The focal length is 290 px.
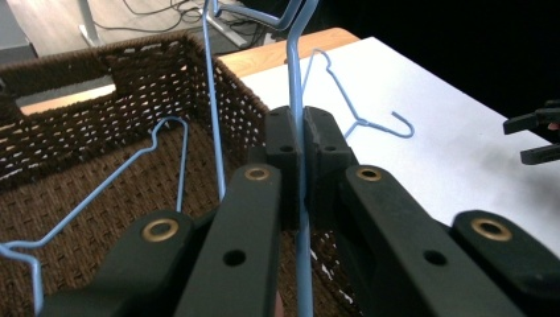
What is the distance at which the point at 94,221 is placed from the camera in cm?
27.9

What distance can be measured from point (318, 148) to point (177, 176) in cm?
27.8

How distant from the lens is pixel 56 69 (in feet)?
0.833

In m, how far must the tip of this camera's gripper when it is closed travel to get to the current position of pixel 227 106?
0.215

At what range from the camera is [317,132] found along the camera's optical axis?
97mm

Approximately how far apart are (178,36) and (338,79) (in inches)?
12.63

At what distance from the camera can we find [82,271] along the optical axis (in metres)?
0.248

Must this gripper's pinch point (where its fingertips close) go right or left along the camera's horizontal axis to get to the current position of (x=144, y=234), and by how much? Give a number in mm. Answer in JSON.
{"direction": "left", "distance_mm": 34}

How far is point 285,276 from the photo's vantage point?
0.277m

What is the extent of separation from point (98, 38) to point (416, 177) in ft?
5.804

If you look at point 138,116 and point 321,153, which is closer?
point 321,153

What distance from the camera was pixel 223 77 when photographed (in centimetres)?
29.2

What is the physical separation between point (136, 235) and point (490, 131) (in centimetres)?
63.5

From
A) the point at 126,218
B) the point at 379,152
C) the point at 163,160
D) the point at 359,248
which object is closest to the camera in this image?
the point at 359,248

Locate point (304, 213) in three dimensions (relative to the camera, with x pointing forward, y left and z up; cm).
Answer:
(9.9, -0.8, -1.9)

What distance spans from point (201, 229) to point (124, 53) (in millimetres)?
285

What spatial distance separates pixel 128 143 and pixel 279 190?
0.329m

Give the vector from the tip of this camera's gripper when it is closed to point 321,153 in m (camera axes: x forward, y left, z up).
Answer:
(-0.022, -0.008, -0.003)

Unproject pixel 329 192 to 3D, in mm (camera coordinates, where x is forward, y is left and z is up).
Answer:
(90, -16, -11)

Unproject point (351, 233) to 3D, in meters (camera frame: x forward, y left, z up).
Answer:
(0.080, -0.020, -0.021)

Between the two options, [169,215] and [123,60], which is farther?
[123,60]

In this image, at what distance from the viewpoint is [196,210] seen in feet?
1.006

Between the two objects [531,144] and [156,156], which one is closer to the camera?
[156,156]

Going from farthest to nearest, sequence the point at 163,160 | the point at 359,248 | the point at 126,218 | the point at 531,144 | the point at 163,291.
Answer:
the point at 531,144 > the point at 163,160 > the point at 126,218 > the point at 359,248 > the point at 163,291

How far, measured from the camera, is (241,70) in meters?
0.539

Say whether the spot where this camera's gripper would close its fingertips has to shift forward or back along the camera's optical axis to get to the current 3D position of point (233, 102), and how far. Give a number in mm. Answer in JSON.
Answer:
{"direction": "forward", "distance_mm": 188}

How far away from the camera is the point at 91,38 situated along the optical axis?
151.5 cm
